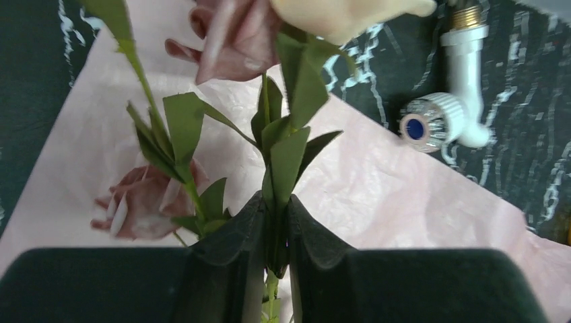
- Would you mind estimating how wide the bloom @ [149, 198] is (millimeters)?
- 47mm
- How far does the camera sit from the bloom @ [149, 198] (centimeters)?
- 15.7cm
